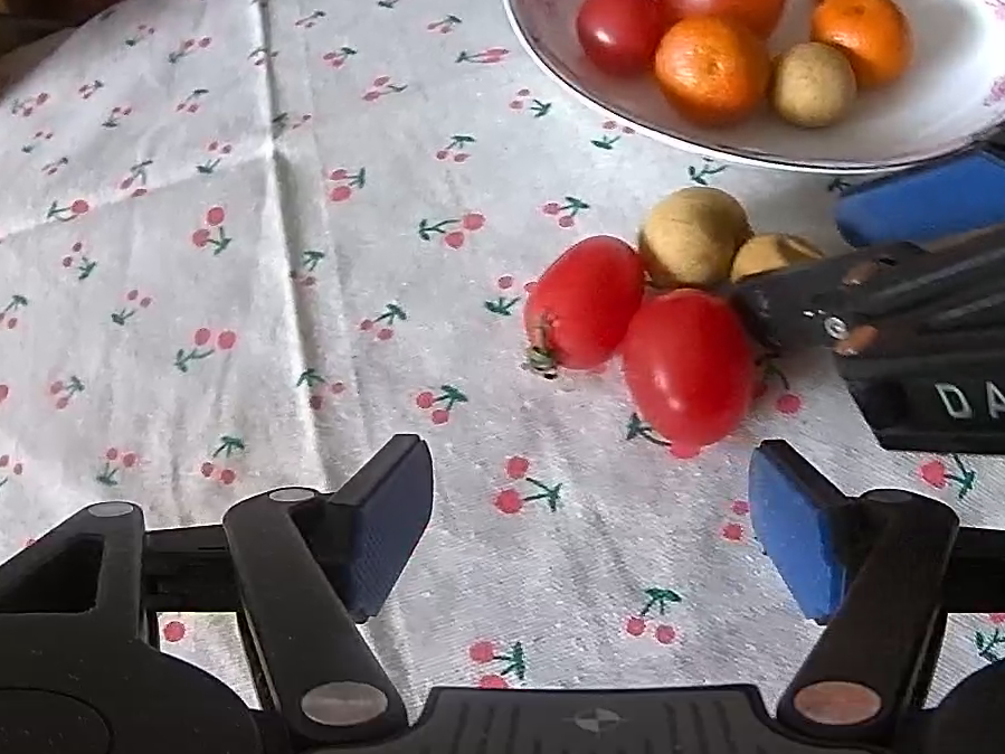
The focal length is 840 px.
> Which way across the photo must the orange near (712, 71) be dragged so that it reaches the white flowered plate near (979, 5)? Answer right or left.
right
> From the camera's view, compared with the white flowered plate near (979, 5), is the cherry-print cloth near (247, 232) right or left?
left
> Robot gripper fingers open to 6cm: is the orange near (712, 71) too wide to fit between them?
no
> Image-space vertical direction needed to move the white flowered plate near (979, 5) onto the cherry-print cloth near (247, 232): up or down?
down
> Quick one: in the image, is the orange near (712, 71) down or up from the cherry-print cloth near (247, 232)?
up
